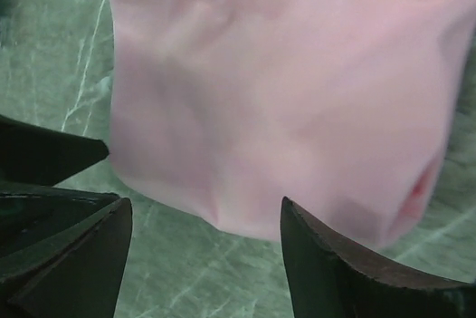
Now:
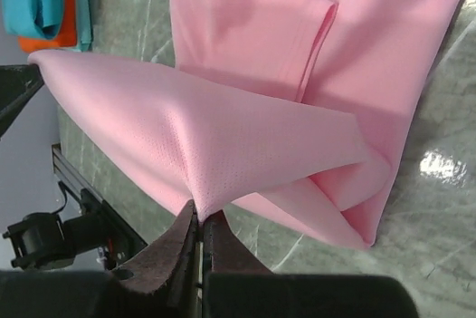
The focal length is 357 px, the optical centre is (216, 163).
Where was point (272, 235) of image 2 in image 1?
[276, 312]
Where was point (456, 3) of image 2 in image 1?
out of view
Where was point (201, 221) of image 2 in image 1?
on the gripper
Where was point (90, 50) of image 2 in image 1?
out of view
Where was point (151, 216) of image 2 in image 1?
hidden
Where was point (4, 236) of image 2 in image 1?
out of view
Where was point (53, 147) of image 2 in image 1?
out of view
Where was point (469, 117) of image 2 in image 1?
out of view
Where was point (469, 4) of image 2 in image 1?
out of view
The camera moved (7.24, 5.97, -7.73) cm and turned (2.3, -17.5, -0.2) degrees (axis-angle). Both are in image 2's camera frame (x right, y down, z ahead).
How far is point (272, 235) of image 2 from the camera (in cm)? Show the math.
In image 1: (276, 312)
Lens distortion: small
Without the rotation = (276, 312) rotated by (-2.3, 17.5, 0.2) degrees = (400, 347)
Disparity in x = 400 - 272 = 128 px
Pixels from centre = 400 - 216 = 184 px
Depth = (focal length * move right - pixels from centre * move ahead) / disparity = (357 * 7.24 - 184 * (-7.73)) / 128 = (2584.68 - (-1422.32)) / 128 = 4007 / 128 = 31.3 cm
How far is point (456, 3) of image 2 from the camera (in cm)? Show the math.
In image 1: out of view, so can't triangulate
Estimated depth: about 17.6 cm
